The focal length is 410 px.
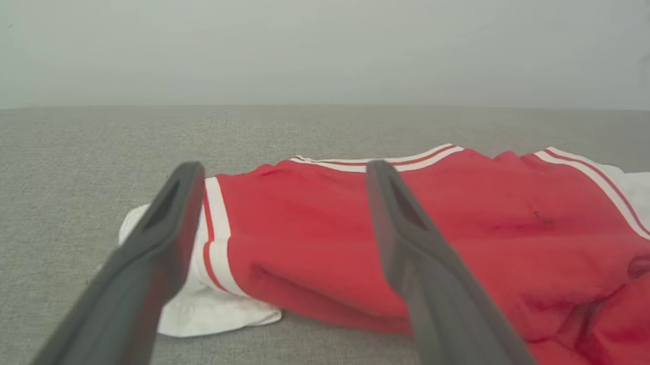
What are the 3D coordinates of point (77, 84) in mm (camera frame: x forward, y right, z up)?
(602, -386, 152)

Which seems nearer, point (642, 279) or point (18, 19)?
point (642, 279)

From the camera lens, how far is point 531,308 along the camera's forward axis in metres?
0.21

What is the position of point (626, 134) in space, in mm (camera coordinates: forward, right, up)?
(469, 341, 54)

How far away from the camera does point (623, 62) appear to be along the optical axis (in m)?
0.73

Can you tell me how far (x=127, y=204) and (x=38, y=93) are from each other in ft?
1.51

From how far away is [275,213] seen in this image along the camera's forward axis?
0.927 feet

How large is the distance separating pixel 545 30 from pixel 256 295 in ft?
2.24

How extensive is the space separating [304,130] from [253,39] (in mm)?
271

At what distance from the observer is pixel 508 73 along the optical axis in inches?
27.94

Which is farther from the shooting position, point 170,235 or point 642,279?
point 642,279

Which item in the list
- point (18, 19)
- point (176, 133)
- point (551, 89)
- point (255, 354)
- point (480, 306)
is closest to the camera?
point (480, 306)

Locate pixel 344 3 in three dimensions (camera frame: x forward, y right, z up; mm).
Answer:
(595, 29, 269)

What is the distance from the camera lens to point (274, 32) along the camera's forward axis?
603 millimetres

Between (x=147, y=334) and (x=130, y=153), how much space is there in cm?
31.5

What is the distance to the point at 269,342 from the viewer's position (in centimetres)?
21.9

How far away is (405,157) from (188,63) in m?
0.40

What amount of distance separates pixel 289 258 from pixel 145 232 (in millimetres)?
135

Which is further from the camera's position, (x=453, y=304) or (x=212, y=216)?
(x=212, y=216)

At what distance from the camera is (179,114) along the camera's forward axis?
430 millimetres

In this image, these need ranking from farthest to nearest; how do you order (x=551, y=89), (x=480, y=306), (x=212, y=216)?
1. (x=551, y=89)
2. (x=212, y=216)
3. (x=480, y=306)

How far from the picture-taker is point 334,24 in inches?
24.07

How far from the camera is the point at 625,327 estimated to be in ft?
0.71
